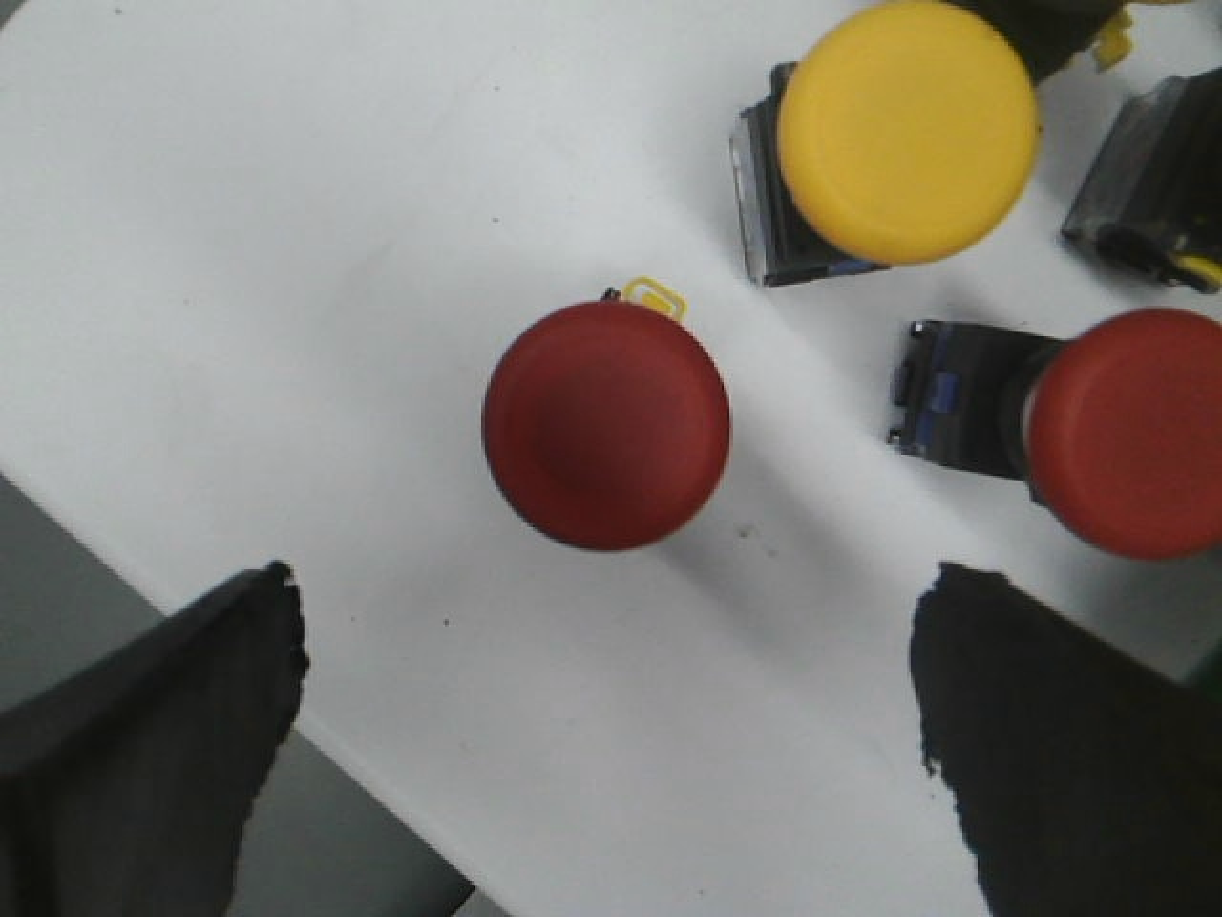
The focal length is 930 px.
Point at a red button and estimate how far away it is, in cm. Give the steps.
Pixel: (604, 405)
Endpoints: (567, 308), (646, 543)
Size in pixels = √((646 − 567)² + (543 − 308)²) = 248 px
Physical size ≈ 3.8 cm
Distance from the camera = focal length × physical size ÷ size in pixels = 930 × 3.8 ÷ 248 = 14.2 cm
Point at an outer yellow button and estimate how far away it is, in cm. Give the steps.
Pixel: (909, 115)
Endpoints: (813, 227), (1002, 38)
Size in pixels = √((1002 − 813)² + (227 − 38)²) = 267 px
Physical size ≈ 3.8 cm
Distance from the camera = focal length × physical size ÷ size in pixels = 930 × 3.8 ÷ 267 = 13.2 cm
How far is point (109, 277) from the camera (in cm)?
21.0
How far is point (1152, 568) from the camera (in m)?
0.220
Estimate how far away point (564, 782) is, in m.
0.223
